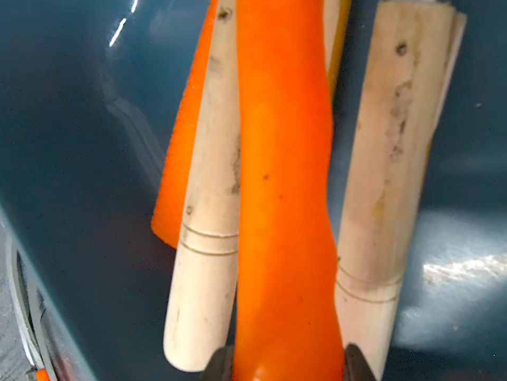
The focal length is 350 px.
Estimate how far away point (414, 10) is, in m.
0.09
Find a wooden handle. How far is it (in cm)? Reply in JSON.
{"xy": [416, 30], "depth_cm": 8.9}
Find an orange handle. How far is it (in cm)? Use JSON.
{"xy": [287, 361], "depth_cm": 7.6}
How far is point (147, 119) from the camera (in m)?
0.18
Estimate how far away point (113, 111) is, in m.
0.18
